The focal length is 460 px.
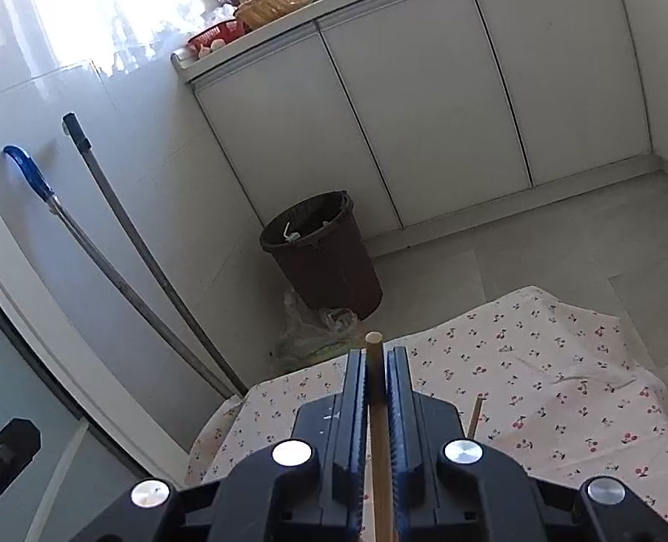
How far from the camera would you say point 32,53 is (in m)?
0.648

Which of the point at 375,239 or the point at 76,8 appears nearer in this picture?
the point at 76,8

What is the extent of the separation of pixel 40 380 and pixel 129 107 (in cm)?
68.0

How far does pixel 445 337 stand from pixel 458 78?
756mm

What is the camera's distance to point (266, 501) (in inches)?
2.67

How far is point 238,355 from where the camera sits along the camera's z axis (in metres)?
1.068

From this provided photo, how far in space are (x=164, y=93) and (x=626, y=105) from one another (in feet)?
4.126

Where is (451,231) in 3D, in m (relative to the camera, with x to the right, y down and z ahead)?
(0.350, -0.118, 1.334)

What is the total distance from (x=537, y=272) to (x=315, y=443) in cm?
109.2

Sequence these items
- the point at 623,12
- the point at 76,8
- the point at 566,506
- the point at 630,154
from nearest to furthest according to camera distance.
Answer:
1. the point at 566,506
2. the point at 76,8
3. the point at 623,12
4. the point at 630,154

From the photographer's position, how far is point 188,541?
2.62 inches

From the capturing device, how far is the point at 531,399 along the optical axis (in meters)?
0.473

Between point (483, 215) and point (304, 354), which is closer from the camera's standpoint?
point (304, 354)

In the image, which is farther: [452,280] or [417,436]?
[452,280]

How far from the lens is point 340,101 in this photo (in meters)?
1.155

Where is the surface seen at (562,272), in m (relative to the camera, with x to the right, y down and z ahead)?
(0.552, 0.008, 1.010)

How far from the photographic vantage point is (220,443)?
66.8cm

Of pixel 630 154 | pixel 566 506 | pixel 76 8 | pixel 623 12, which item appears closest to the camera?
pixel 566 506

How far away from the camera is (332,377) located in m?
0.669

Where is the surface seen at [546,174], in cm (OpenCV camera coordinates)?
(60.6, -27.5, 118.5)

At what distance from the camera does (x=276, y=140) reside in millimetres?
1242

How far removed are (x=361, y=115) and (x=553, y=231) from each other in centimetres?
61.7

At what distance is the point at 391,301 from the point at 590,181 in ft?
2.275
